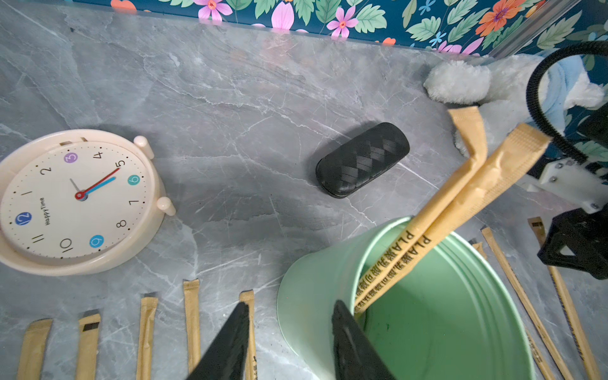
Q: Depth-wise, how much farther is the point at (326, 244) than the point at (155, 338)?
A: 72 mm
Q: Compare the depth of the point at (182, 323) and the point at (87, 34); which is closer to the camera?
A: the point at (182, 323)
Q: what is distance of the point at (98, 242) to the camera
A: 183 mm
